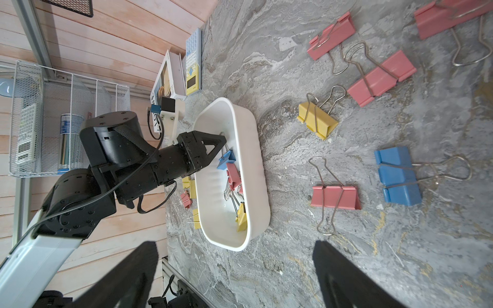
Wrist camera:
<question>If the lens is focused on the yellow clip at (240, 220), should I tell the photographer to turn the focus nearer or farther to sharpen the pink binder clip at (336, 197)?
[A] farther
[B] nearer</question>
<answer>B</answer>
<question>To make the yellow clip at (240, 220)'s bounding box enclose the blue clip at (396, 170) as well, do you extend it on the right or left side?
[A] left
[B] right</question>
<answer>B</answer>
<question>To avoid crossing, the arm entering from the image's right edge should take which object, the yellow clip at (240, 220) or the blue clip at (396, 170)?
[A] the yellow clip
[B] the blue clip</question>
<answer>B</answer>
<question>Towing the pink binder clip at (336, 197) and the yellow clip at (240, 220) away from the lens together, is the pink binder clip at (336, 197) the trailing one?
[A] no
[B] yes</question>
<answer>B</answer>
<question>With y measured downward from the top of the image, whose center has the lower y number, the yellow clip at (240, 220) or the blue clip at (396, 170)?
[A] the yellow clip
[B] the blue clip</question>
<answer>B</answer>
